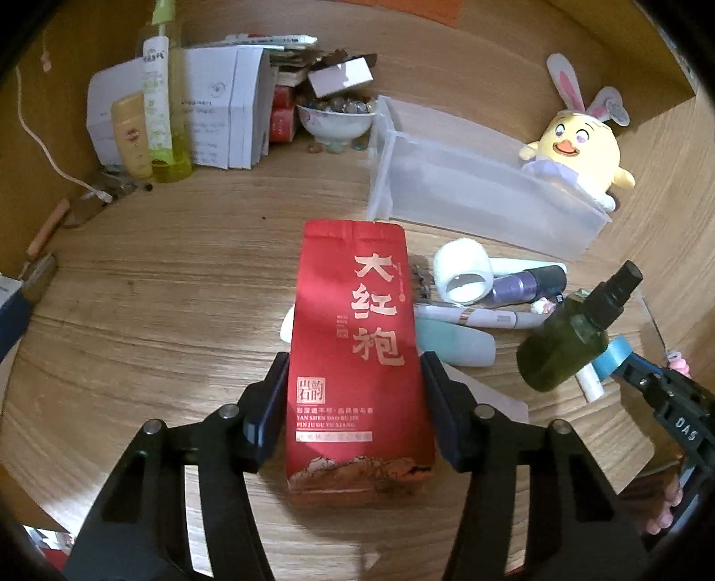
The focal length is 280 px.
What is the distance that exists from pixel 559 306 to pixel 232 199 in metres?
0.261

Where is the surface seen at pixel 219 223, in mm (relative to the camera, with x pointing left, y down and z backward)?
(108, -52, -192)

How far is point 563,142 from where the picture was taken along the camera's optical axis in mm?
283

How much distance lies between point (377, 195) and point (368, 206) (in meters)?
0.016

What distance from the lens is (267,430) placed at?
0.075 metres

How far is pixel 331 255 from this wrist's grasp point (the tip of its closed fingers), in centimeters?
5.2

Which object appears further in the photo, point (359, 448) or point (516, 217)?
point (516, 217)

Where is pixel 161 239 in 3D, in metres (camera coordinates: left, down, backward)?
(0.152, -0.038, -0.172)

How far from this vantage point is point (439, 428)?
8.3cm

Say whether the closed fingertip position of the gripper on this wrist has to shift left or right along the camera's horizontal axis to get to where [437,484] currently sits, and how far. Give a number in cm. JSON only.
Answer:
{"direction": "right", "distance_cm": 3.7}

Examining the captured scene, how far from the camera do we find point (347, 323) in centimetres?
11.5

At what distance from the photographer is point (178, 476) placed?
55 millimetres

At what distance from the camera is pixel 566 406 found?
13.1cm

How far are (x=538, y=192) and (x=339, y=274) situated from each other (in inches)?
7.40

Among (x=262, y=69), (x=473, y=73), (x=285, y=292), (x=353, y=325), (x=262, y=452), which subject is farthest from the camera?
(x=473, y=73)

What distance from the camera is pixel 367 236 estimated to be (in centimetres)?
14.1

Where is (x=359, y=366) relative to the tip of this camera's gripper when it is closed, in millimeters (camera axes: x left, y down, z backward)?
(-1, -5, 26)

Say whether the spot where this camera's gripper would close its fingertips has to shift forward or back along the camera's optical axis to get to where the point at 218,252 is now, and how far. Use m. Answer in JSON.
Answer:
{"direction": "forward", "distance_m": 0.042}

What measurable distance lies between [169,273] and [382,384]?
0.503ft

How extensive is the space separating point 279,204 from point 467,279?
0.523 ft

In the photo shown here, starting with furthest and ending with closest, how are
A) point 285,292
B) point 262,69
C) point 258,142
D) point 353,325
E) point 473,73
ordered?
point 473,73 → point 258,142 → point 262,69 → point 285,292 → point 353,325

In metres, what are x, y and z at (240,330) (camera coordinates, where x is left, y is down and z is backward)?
(0.063, 0.022, -0.138)

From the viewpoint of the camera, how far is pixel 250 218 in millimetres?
201

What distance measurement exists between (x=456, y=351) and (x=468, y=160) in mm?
135

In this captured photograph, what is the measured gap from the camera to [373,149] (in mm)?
265

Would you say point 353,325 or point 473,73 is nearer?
point 353,325

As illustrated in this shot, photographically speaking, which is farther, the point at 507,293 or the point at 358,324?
the point at 507,293
